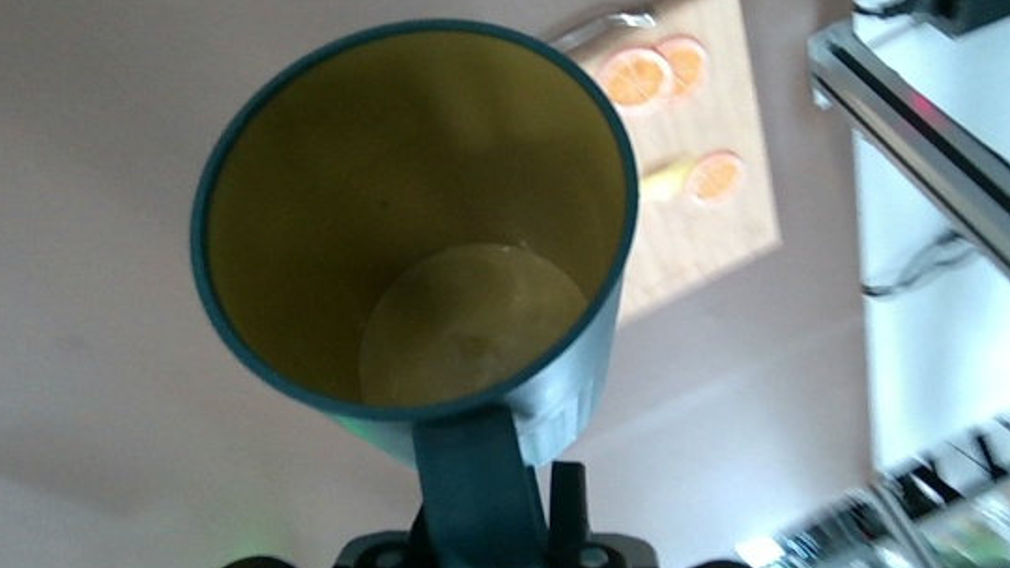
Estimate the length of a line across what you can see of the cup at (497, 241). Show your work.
Actual size ≈ 7.1 cm
Opposite edges: (314, 408), (621, 129)
Size in pixels = sqrt((621 - 314)^2 + (408 - 129)^2) = 415 px
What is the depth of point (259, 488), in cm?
80.8
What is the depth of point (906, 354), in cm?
113.0
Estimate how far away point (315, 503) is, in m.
0.869
